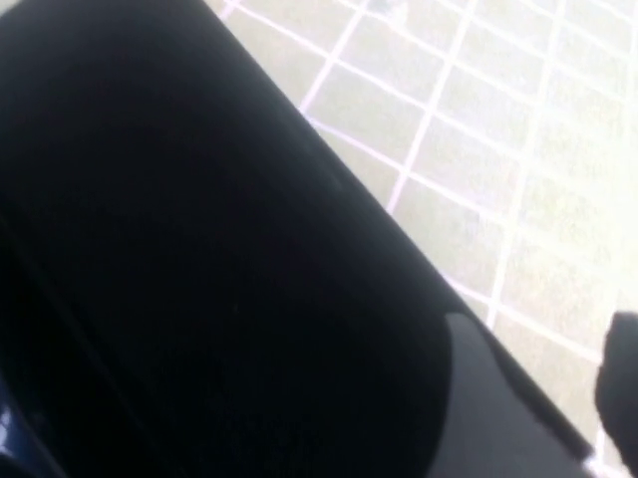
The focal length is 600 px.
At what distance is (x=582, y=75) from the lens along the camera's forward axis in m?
0.316

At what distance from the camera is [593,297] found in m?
0.236

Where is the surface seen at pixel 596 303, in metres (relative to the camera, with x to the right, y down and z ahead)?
(0.108, 0.020, 0.235)

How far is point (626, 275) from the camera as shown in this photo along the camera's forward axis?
24.9 cm

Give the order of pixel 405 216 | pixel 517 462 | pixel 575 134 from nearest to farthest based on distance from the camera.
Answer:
pixel 517 462, pixel 405 216, pixel 575 134

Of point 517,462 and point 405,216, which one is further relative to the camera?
point 405,216

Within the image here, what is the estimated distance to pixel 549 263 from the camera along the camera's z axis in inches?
9.36

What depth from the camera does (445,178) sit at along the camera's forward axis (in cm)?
24.2

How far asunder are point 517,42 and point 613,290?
14.2 cm

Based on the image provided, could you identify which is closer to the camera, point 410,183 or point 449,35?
point 410,183

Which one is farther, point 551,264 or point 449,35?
point 449,35

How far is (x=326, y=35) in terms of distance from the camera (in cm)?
26.1

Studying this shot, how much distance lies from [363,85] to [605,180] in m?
0.120

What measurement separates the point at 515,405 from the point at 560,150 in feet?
0.730

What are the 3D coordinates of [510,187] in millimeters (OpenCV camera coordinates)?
(81, -27, 255)

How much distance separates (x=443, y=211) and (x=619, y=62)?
18.0 centimetres

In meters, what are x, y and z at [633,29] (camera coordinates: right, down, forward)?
(0.189, -0.133, 0.364)

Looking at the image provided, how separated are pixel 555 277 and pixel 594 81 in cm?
13.8

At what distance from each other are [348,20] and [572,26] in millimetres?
145

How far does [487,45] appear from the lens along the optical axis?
0.303m

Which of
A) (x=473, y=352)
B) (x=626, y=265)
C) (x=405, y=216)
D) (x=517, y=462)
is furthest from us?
(x=626, y=265)

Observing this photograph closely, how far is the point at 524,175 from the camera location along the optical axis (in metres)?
0.261

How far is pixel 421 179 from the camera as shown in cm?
23.6
